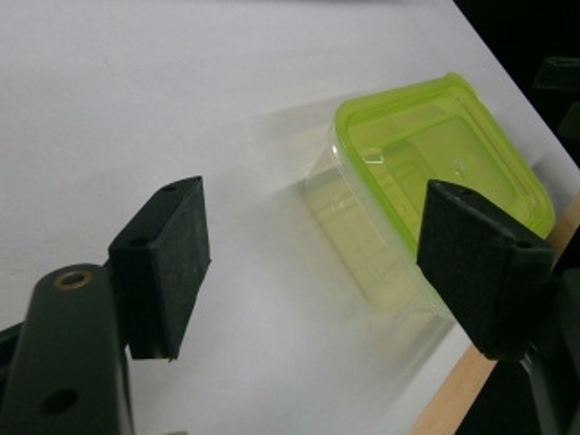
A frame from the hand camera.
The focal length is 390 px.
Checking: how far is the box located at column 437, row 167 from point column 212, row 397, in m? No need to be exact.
roughly 0.15m
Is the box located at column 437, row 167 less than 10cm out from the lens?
no
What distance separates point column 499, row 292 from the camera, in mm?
roughly 76mm
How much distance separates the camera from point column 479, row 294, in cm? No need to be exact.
roughly 8cm
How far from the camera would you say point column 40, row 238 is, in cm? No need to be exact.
roughly 13cm
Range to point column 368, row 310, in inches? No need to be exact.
roughly 8in
